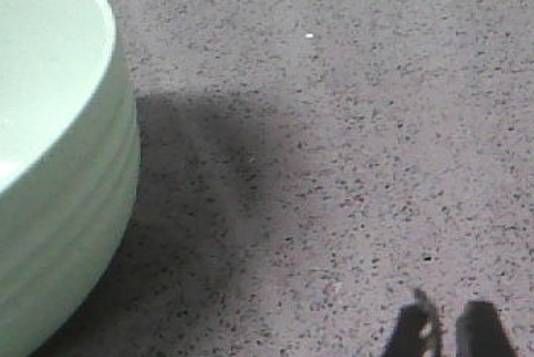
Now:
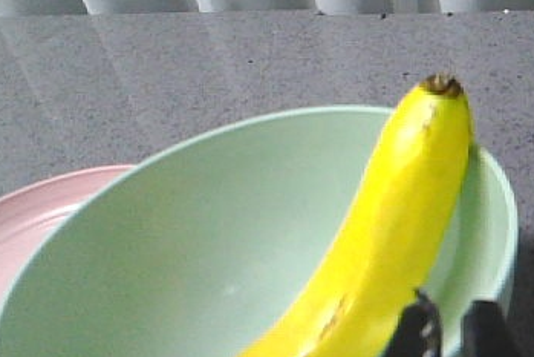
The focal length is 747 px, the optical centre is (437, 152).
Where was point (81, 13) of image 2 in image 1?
out of view
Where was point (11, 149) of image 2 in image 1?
out of view
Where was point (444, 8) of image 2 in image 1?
out of view
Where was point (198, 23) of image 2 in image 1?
out of view
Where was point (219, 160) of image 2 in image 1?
out of view
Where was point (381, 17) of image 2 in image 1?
out of view
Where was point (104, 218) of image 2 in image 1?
out of view
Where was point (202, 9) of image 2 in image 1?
out of view
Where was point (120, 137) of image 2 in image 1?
out of view
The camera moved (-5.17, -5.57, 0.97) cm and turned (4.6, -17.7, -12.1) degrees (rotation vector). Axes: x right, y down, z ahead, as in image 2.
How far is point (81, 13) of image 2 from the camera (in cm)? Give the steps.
Match in image 1: out of view, so can't triangulate
Estimated depth ≈ 82.6 cm
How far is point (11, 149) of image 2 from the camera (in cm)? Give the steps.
Match in image 1: out of view, so can't triangulate
Estimated depth ≈ 58.9 cm
